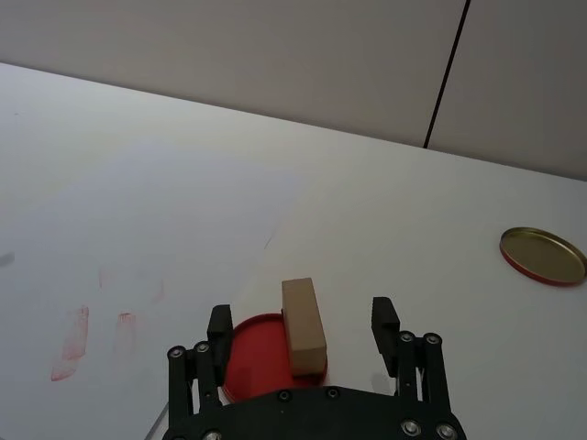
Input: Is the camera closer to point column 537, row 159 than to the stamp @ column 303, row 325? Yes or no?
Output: no
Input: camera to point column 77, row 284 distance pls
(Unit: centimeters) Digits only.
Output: 25.4
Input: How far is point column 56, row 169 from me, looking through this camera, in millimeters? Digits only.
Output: 367
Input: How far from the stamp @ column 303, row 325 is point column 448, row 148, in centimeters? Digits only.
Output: 34.0
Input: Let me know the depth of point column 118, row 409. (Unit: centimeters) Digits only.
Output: 19.2
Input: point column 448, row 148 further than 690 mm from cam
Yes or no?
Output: no
